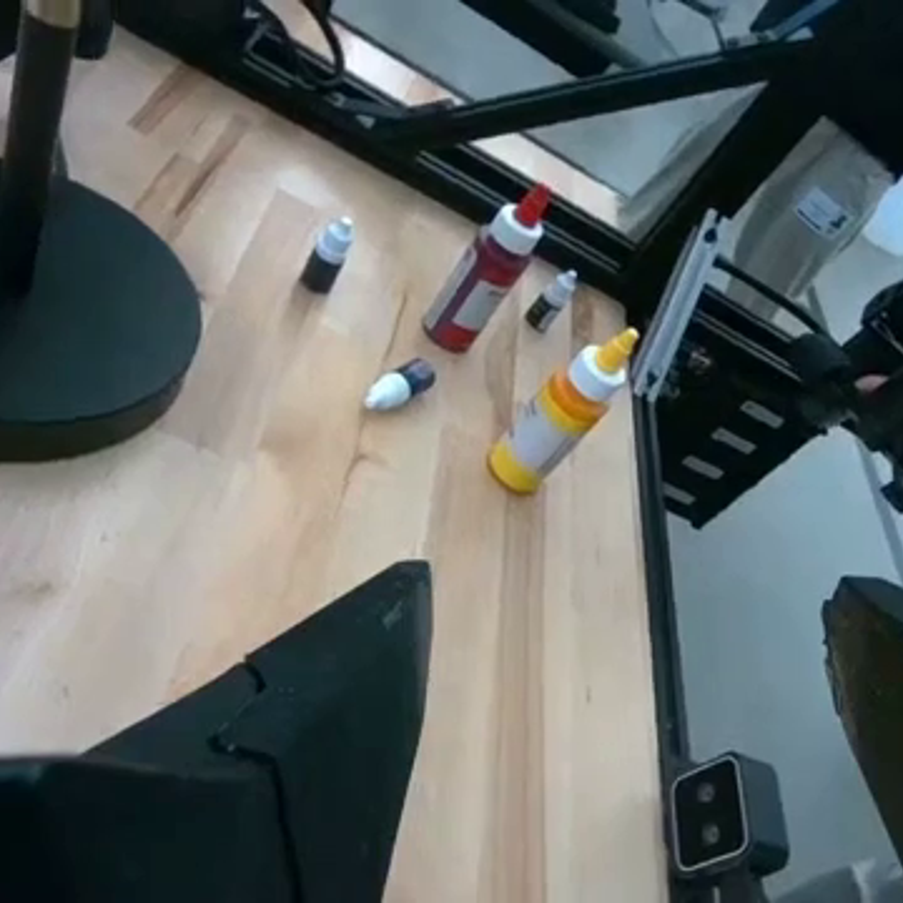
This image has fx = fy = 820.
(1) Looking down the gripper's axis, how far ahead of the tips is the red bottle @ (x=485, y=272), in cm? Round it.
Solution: 38 cm
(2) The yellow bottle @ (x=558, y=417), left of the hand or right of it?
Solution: left
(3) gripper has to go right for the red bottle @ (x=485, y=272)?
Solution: nope
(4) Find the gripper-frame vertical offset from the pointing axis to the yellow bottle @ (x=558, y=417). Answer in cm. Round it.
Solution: down 7 cm
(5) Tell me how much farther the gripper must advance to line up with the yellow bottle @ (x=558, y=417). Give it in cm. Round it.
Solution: 31 cm
